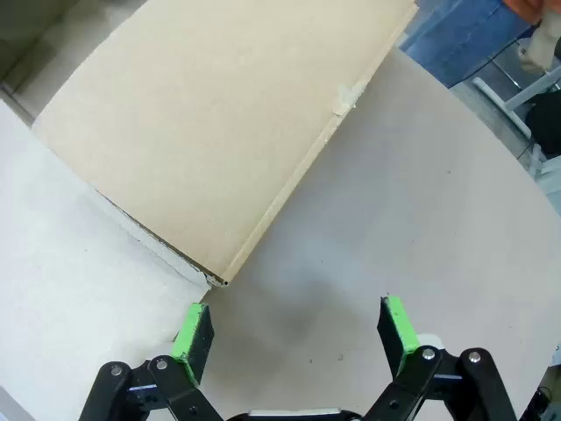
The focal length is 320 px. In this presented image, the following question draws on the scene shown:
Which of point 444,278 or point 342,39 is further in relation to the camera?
point 444,278

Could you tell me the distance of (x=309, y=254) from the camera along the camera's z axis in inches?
10.13

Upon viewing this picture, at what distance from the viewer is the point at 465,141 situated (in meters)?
0.298

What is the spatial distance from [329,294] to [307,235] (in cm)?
5.2

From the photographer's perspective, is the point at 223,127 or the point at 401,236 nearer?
the point at 223,127

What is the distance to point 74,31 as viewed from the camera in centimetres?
26.0

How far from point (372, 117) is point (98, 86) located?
9.46 inches

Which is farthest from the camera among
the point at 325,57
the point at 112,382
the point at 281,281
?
the point at 281,281

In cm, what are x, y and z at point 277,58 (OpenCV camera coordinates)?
(-0.2, -8.3, 15.2)

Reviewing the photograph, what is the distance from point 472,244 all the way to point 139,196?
0.982 feet

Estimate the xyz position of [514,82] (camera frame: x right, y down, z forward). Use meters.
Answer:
(1.406, -0.802, 1.408)

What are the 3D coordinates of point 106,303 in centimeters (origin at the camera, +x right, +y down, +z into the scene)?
(-8.4, 4.2, 13.3)

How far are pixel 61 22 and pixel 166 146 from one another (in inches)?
12.48

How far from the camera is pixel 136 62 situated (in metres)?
0.128

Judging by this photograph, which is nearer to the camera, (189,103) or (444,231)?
(189,103)

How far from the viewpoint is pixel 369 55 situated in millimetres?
172

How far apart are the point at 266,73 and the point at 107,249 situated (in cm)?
11.9

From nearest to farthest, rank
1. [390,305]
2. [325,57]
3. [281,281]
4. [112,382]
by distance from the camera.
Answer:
[112,382]
[390,305]
[325,57]
[281,281]

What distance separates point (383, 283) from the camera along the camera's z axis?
0.261 metres

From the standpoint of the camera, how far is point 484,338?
0.266 meters

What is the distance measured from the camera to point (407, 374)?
0.083m

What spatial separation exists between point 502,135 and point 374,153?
4.945ft

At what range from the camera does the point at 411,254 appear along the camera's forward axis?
0.269 metres
